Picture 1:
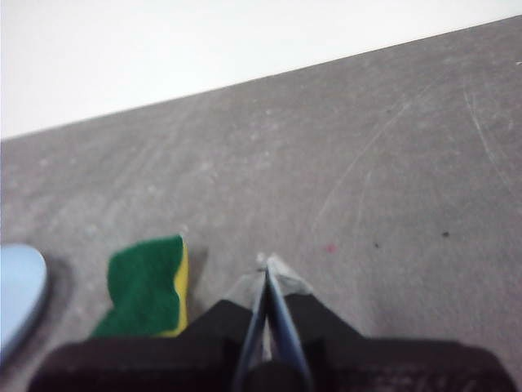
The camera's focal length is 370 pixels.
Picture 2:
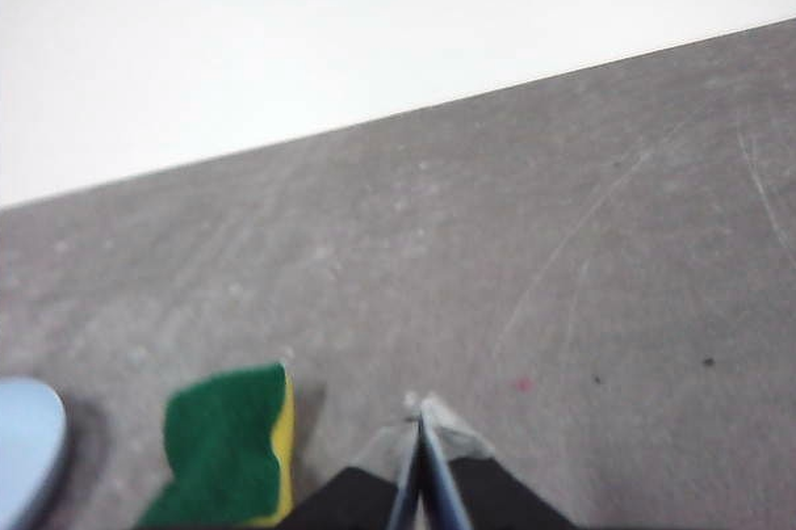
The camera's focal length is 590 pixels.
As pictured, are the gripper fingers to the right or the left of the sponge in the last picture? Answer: right
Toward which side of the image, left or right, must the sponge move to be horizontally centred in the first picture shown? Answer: right
